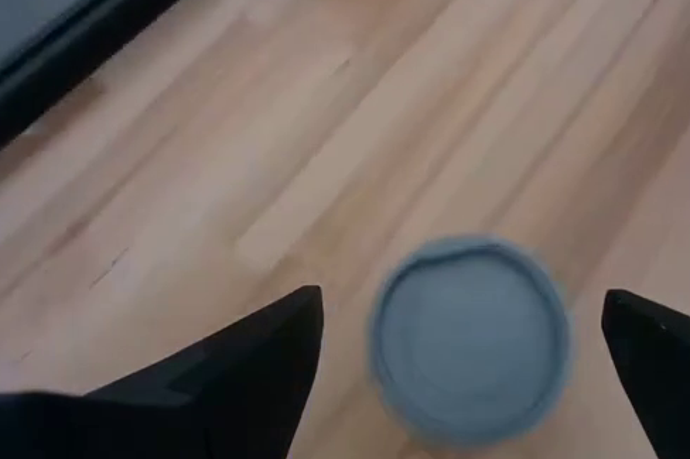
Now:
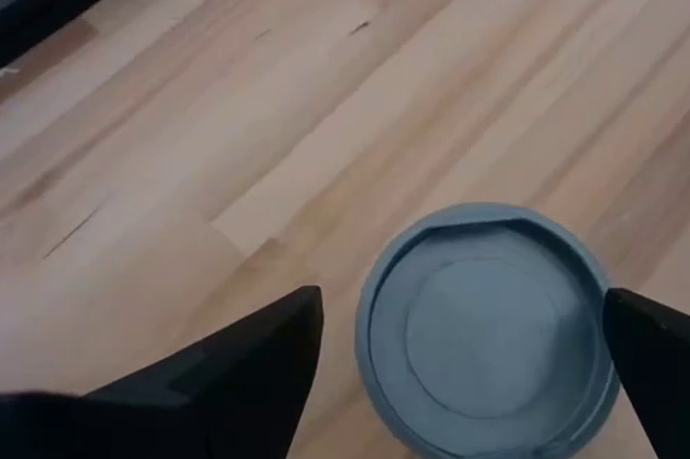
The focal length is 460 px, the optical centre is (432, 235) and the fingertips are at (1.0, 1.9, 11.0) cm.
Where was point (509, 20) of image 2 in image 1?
[471, 49]
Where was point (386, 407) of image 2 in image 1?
[396, 391]
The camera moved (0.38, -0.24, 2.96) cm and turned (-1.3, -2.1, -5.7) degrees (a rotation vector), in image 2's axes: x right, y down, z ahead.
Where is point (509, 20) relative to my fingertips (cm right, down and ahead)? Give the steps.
In image 1: (471, 49)
Lens distortion: small
Without the rotation = (471, 49) rotated by (1.3, 2.1, 5.7) degrees = (508, 42)
Shift in y = 42 - 20 = 22 px
Pixels from centre = 42 - 235 = -193 px
Depth = (focal length × move down - pixels from centre × move ahead) / shift = (460 × (-0.24) - (-193) × 2.96) / 22 = (-110.4 - (-571.28)) / 22 = 460.88 / 22 = 20.9 cm
Right of the camera = (x - centre x) × depth / focal length = (509 - 432) × 20.9 / 460 = 3.5 cm
Down from the camera = (y - centre y) × depth / focal length = (20 - 235) × 20.9 / 460 = -9.8 cm
From the fingertips = (right, down, depth) - fingertips = (3.5, -9.8, 20.9) - (1.0, 1.9, 11.0) = (2.5, -11.7, 9.9) cm
Would closing now pinch that exact spot? no
